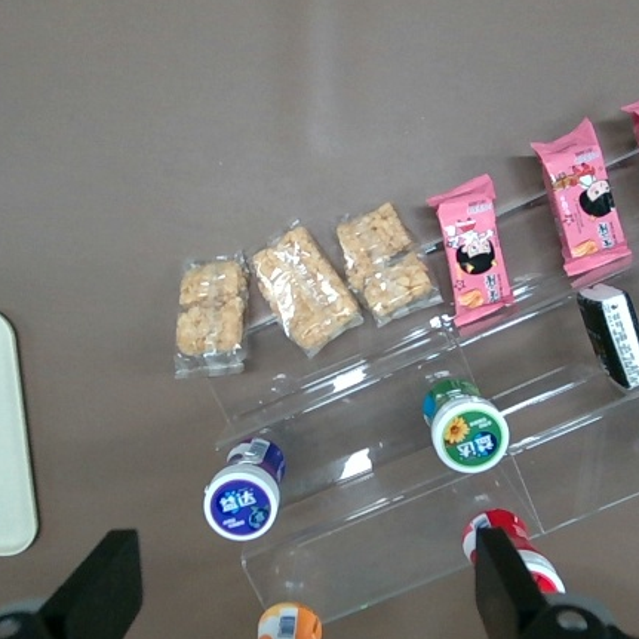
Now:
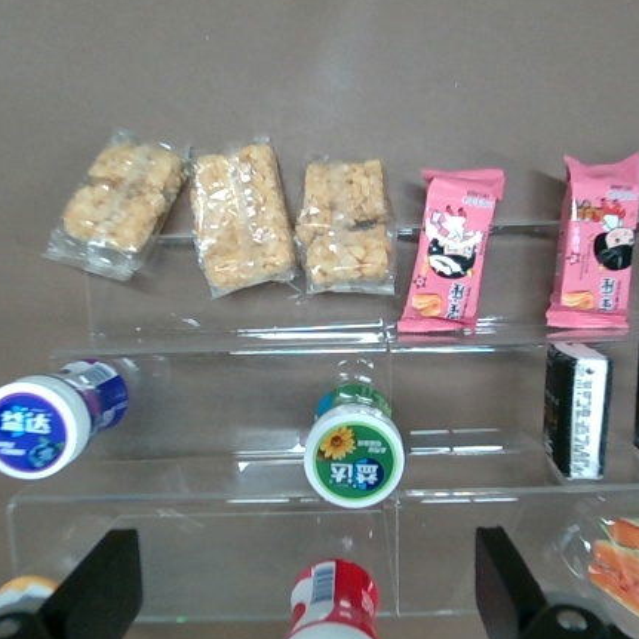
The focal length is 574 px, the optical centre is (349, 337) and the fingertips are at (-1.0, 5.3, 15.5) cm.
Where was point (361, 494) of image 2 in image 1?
[486, 459]
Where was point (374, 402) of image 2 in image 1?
[464, 389]
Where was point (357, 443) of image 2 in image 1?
[469, 425]
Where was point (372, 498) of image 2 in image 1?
[495, 459]
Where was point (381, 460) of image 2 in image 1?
[491, 430]
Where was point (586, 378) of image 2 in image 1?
[613, 312]
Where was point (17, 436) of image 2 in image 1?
[235, 512]
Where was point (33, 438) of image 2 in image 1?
[247, 509]
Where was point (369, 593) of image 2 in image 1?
[518, 525]
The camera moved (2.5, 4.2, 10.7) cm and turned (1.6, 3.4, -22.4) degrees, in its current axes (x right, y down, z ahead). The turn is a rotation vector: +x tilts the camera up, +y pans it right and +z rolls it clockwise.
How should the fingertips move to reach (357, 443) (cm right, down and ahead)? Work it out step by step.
In image 1: (469, 425)
Lens distortion: small
Without the rotation = (469, 425) rotated by (-1.6, -3.4, 22.4) degrees = (390, 473)
Shift in x = 390 − 357 = 33 px
Pixels from centre = 390 − 349 = 41 px
Depth = (focal length × move right − pixels from centre × move ahead) ÷ shift = (574 × 2.5 − 41 × 10.7) ÷ 33 = (1435 − 438.7) ÷ 33 = 996.3 ÷ 33 = 30.2 cm
Right of the camera = (x − centre x) × depth ÷ focal length = (357 − 349) × 30.2 ÷ 574 = 0.4 cm
Down from the camera = (y − centre y) × depth ÷ focal length = (443 − 337) × 30.2 ÷ 574 = 5.6 cm
From the fingertips = (right, down, depth) − fingertips = (0.4, 5.6, 30.2) − (-1.0, 5.3, 15.5) = (1.4, 0.3, 14.7) cm
Would the fingertips close on that exact spot? no
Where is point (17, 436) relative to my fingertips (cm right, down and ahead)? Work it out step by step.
In image 1: (235, 512)
Lens distortion: small
Without the rotation = (235, 512) rotated by (-1.6, -3.4, 22.4) degrees = (136, 467)
Shift in x = 136 − 17 = 119 px
Pixels from centre = 136 − 349 = -213 px
Depth = (focal length × move right − pixels from centre × move ahead) ÷ shift = (574 × 2.5 − (-213) × 10.7) ÷ 119 = (1435 − (-2279.1)) ÷ 119 = 3714.1 ÷ 119 = 31.2 cm
Right of the camera ≈ -18.2 cm
Down from the camera ≈ 5.5 cm
From the fingertips = (right, down, depth) − fingertips = (-18.2, 5.5, 31.2) − (-1.0, 5.3, 15.5) = (-17.2, 0.2, 15.7) cm
Would the fingertips close on that exact spot? no
